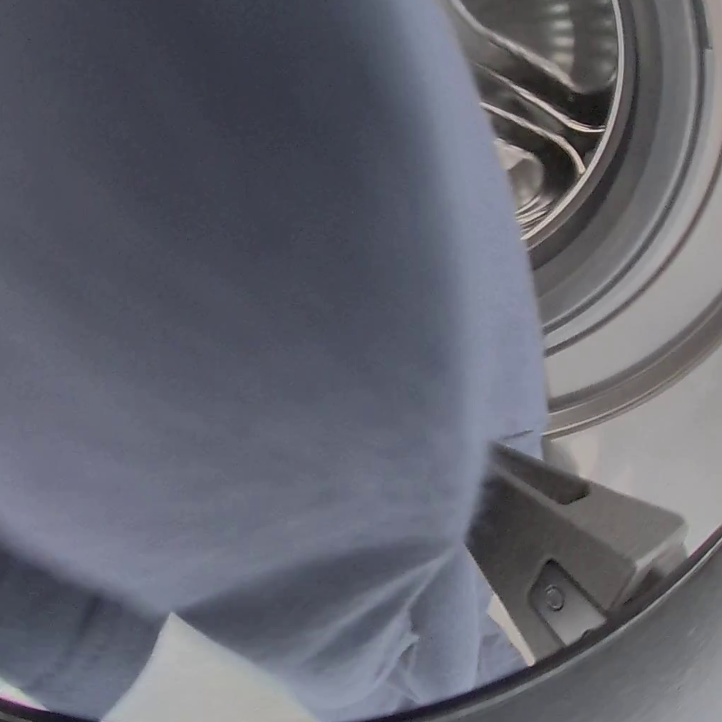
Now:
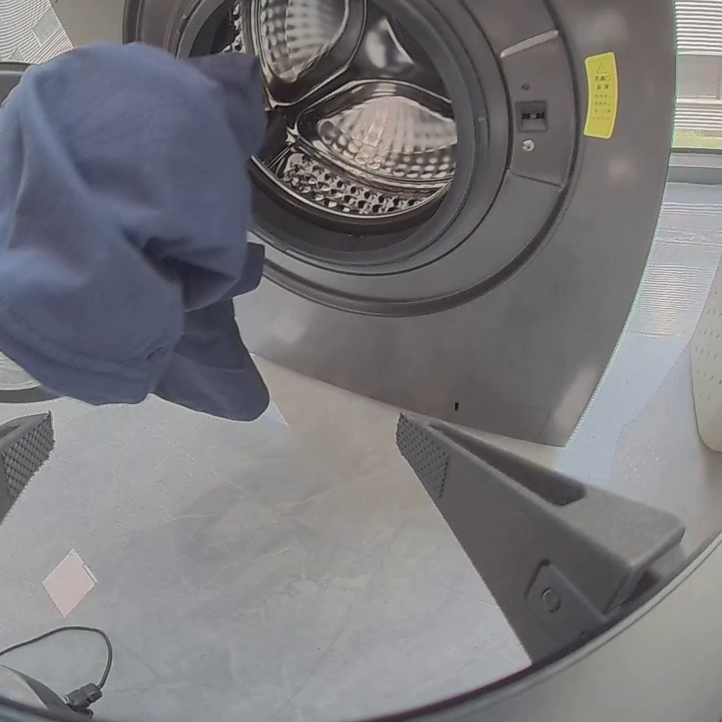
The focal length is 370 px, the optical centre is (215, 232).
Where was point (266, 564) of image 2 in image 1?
out of view
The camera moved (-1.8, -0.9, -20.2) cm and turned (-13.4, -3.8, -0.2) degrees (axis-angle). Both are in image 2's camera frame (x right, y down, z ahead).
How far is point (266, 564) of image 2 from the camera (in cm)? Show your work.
Same point in image 1: out of view, so can't triangulate
Depth by eye ~ 40.0 cm
